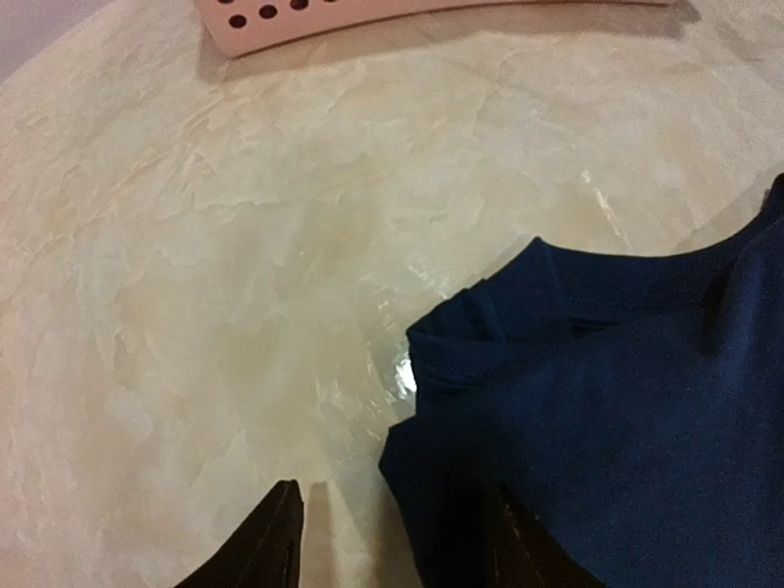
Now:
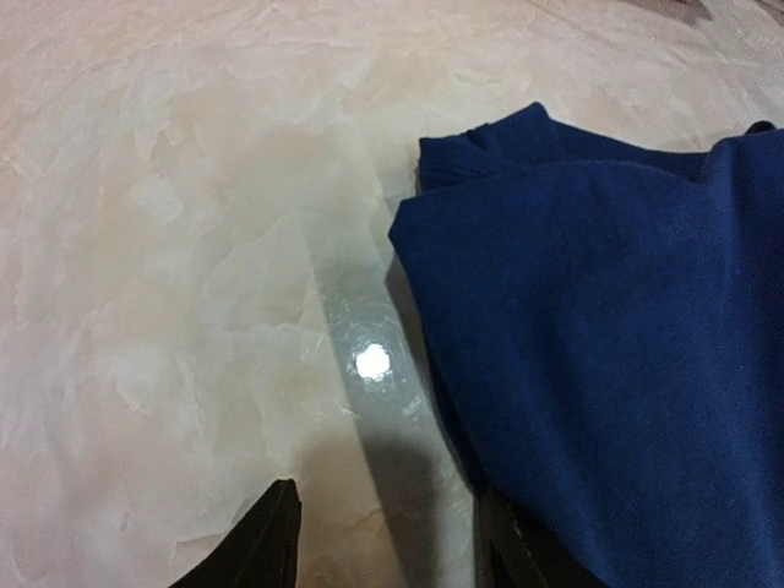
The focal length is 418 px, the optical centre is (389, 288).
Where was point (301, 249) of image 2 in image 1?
[261, 465]
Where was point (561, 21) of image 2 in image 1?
[518, 91]
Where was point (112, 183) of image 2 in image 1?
[89, 392]
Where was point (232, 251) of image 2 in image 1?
[203, 468]
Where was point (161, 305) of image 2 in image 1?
[158, 515]
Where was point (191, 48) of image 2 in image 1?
[126, 222]
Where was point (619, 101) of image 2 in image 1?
[592, 198]
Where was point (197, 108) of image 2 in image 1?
[143, 306]
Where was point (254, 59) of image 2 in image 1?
[184, 235]
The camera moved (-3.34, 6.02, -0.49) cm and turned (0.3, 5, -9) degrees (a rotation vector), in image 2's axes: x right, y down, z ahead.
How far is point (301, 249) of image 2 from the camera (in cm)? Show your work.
In image 1: (261, 465)
Lens distortion: too large to triangulate
Depth ≈ 12.0 cm
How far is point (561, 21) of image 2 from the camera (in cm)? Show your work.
In image 1: (518, 91)
Lens distortion: too large to triangulate
Depth ≈ 16.8 cm
